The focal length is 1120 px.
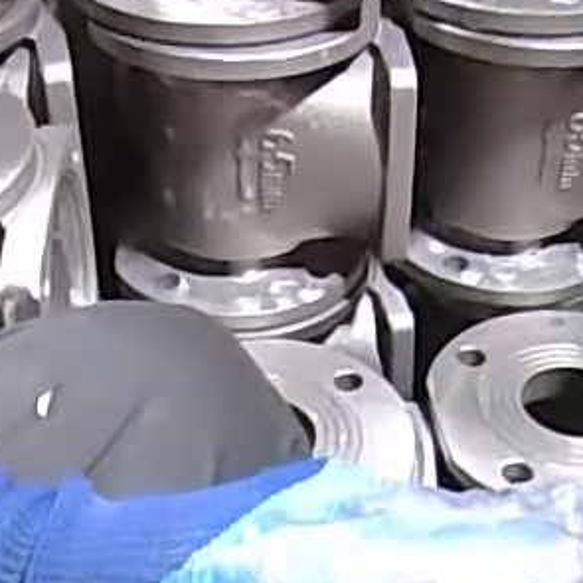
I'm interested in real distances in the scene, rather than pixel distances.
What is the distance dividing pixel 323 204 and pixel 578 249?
19.1 centimetres

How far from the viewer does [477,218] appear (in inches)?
29.85

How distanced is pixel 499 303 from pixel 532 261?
0.042 m

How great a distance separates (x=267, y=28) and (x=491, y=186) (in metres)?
0.206

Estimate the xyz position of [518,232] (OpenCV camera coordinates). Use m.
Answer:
(0.154, -0.040, 0.752)

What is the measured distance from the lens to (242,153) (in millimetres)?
684

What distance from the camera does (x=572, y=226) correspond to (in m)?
0.764

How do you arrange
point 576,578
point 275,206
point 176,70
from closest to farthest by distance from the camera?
point 576,578 < point 176,70 < point 275,206

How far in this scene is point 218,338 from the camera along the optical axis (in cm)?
37.7

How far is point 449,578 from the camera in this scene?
0.815 feet

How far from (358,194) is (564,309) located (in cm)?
16.7

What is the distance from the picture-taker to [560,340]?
727mm

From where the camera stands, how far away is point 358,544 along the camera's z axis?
25.1cm

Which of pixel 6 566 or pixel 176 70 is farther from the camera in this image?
pixel 176 70

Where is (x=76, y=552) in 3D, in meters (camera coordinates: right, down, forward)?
(-0.048, 0.059, 0.266)

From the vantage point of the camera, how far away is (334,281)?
0.747 metres

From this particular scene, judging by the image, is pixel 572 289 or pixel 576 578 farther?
pixel 572 289

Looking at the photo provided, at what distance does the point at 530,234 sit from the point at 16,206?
0.370m

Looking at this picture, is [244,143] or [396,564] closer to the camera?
[396,564]

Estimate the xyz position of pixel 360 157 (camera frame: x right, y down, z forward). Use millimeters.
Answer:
(42, -82, 678)

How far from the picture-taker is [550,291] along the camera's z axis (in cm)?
74.9

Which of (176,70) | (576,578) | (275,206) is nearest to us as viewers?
(576,578)

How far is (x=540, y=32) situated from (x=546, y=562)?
444 millimetres
